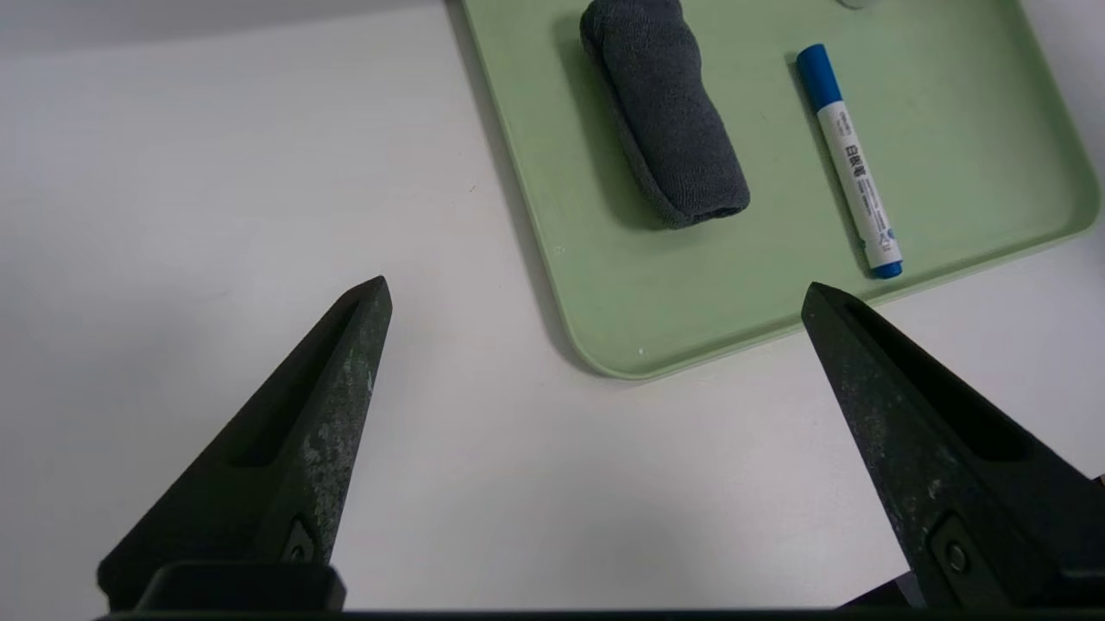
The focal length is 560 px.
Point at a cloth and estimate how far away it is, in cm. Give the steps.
Location: (664, 113)
Edges: (616, 125), (705, 91)
Size in the image = √((705 - 616)² + (125 - 91)²) = 95 px
True size ≈ 4.6 cm
Depth = focal length · true size / size in the image = 560 · 4.6 / 95 = 27.1 cm
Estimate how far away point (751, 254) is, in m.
0.308
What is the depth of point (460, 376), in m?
0.264
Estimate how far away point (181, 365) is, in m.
0.239
